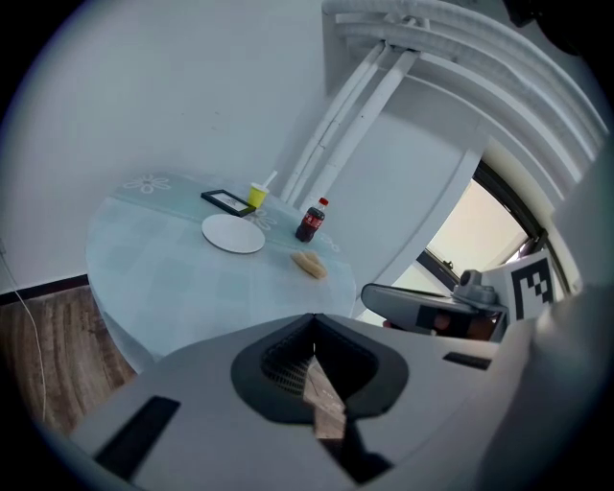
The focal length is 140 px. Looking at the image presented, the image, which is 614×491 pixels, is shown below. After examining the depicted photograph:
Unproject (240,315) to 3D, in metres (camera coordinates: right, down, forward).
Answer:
(-0.098, 0.103, 0.189)

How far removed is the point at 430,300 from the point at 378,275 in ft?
2.75

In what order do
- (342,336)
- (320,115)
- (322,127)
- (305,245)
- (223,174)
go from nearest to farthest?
(342,336) < (305,245) < (322,127) < (223,174) < (320,115)

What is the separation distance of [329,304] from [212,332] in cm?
23.5

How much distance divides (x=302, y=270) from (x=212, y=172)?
2.564 ft

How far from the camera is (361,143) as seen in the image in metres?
0.75

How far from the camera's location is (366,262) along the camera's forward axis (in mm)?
870

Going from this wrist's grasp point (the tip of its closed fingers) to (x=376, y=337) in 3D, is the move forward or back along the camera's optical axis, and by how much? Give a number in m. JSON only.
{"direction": "back", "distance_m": 0.044}

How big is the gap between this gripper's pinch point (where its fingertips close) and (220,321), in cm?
14.6

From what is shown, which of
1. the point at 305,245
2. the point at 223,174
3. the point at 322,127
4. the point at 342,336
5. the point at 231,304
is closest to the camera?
the point at 342,336

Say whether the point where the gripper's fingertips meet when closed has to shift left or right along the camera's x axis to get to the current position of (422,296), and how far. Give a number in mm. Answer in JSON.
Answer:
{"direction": "right", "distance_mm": 91}

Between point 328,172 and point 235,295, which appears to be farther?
point 328,172

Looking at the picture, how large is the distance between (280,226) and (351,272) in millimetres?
301

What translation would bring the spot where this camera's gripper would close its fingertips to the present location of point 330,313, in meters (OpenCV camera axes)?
(0.041, 0.089, 0.179)

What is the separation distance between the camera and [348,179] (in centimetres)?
83.0

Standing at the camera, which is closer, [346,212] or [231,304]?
[231,304]

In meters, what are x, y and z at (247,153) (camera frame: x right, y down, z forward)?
(-0.367, -0.571, 0.770)

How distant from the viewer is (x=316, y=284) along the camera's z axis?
1.136 feet

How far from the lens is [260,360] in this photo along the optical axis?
0.171 feet

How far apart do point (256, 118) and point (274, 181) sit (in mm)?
480

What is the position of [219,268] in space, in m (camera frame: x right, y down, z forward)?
(-0.157, 0.041, 0.233)

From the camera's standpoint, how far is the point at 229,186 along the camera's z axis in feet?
1.86

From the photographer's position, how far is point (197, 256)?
0.23 meters

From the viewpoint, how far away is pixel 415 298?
10.1 centimetres

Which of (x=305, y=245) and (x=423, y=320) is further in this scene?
(x=305, y=245)

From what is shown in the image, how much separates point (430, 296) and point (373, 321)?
1.39 meters

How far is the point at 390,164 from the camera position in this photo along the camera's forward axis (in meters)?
0.70
